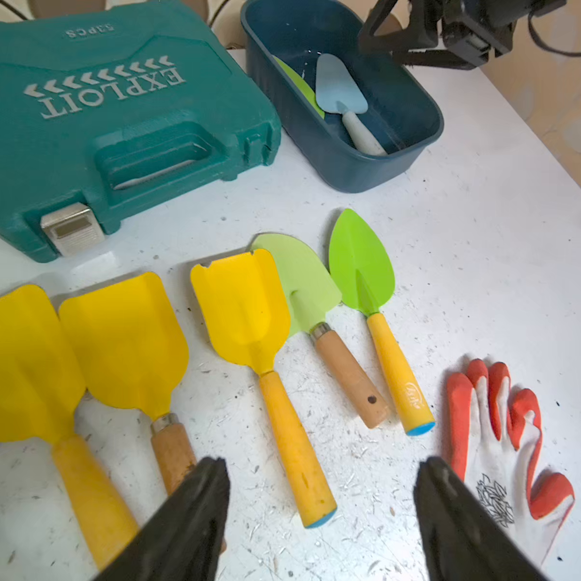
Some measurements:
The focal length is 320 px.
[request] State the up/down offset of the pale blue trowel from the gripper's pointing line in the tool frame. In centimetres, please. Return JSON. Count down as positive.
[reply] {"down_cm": -10.9}
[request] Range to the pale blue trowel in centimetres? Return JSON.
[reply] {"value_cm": 42.8}
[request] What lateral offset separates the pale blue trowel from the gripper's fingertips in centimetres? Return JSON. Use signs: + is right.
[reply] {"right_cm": 2.2}
